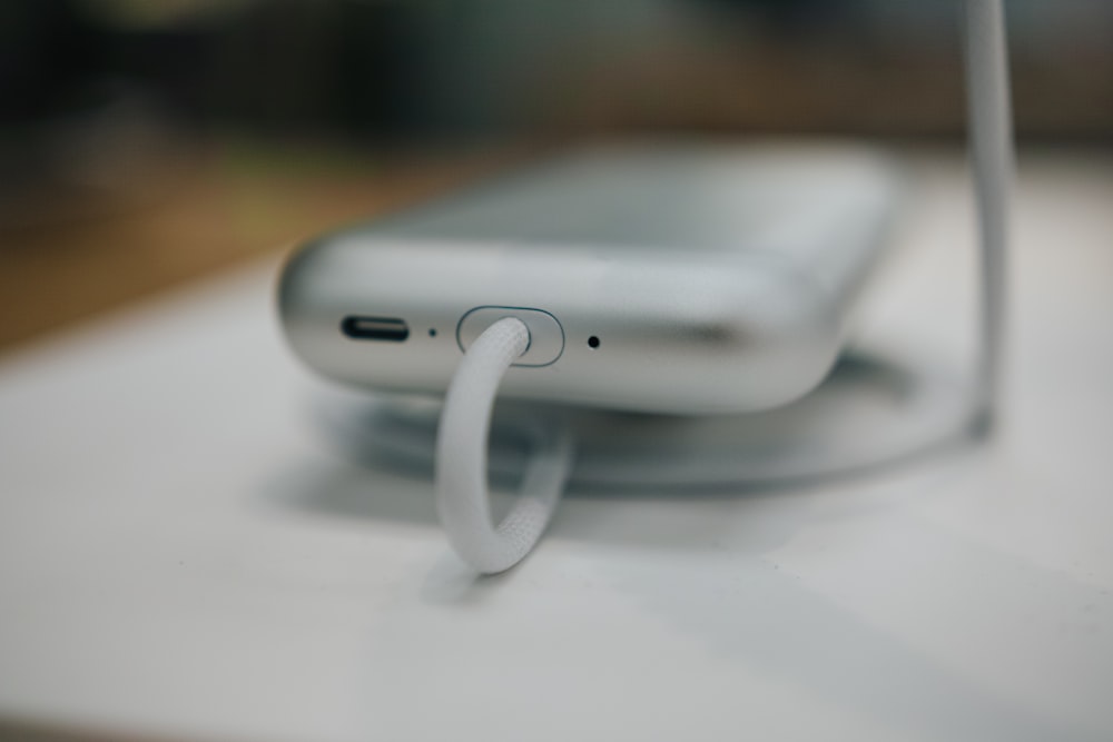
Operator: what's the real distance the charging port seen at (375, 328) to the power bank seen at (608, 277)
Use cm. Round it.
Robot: 3 cm.
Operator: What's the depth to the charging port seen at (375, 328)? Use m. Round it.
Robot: 0.20 m.
